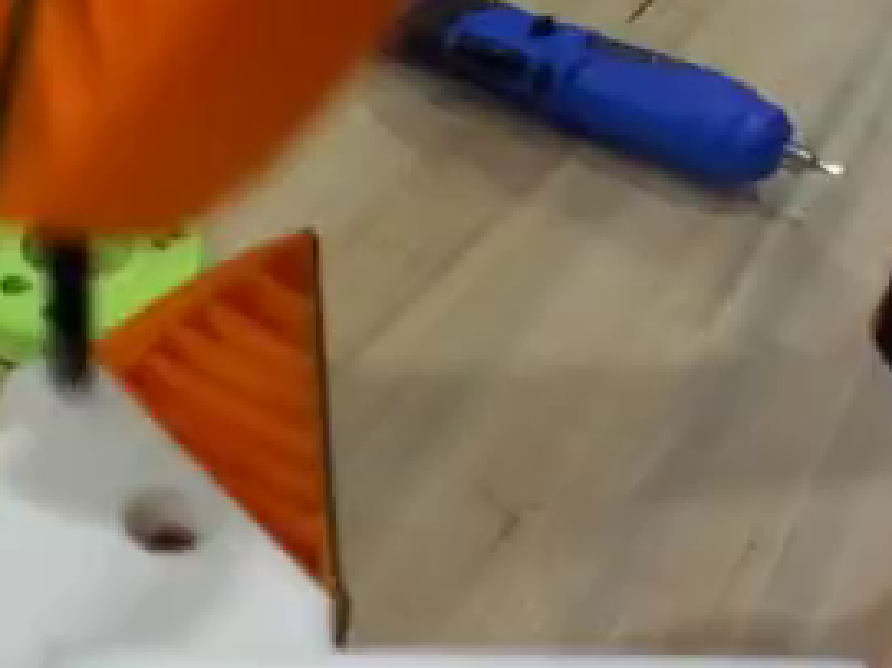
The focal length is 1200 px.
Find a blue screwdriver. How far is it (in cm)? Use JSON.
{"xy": [633, 100], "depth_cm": 51.4}
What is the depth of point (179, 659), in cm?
13.2
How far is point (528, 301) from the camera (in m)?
0.45
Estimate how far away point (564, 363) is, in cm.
42.4
